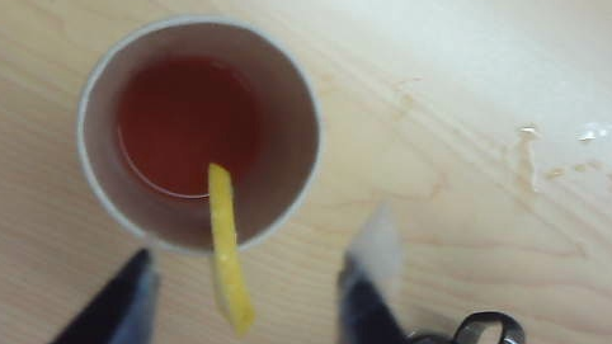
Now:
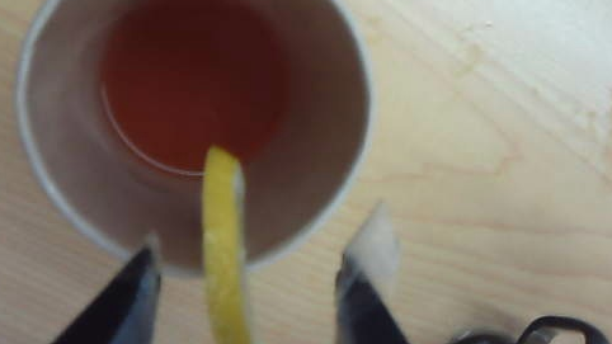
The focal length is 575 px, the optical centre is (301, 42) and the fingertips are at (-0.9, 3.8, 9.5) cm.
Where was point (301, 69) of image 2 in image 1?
[270, 115]
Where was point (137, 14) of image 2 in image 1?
[146, 74]
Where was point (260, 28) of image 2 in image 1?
[238, 86]
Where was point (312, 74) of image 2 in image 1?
[279, 118]
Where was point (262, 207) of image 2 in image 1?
[240, 213]
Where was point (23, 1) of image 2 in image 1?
[49, 68]
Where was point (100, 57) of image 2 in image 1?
[118, 107]
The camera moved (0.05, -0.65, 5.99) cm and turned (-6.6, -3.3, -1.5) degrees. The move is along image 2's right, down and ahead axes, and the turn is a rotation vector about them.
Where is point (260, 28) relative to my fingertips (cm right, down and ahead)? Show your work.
In image 1: (238, 86)
Lens distortion: small
Corrected for the turn = (238, 86) rotated by (6.6, 3.3, 1.5) degrees = (271, 18)
Parallax in x = 271 − 260 = 11 px
Pixels from centre = 271 − 301 = -30 px
Depth = (focal length × move right − pixels from centre × move ahead) / parallax = (575 × 0.05 − (-30) × 5.99) / 11 = (28.75 − (-179.7)) / 11 = 208.45 / 11 = 18.9 cm
Right of the camera = (x − centre x) × depth / focal length = (260 − 301) × 18.9 / 575 = -1.3 cm
Down from the camera = (y − centre y) × depth / focal length = (28 − 42) × 18.9 / 575 = -0.5 cm
From the fingertips = (right, down, depth) − fingertips = (-1.3, -0.5, 18.9) − (-0.9, 3.8, 9.5) = (-0.4, -4.3, 9.4) cm
Between the fingers? no
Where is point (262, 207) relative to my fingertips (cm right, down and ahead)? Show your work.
In image 1: (240, 213)
Lens distortion: small
Corrected for the turn = (240, 213) rotated by (6.6, 3.3, 1.5) degrees = (271, 141)
Parallax in y = 141 − 207 = -66 px
Pixels from centre = 141 − 42 = 99 px
Depth = (focal length × move down − pixels from centre × move ahead) / parallax = (575 × (-0.65) − 99 × 5.99) / (-66) = (-373.75 − 593.01) / (-66) = -966.76 / (-66) = 14.6 cm
Right of the camera = (x − centre x) × depth / focal length = (262 − 301) × 14.6 / 575 = -1.0 cm
Down from the camera = (y − centre y) × depth / focal length = (207 − 42) × 14.6 / 575 = 4.2 cm
From the fingertips = (right, down, depth) − fingertips = (-1.0, 4.2, 14.6) − (-0.9, 3.8, 9.5) = (-0.1, 0.4, 5.1) cm
Between the fingers? no
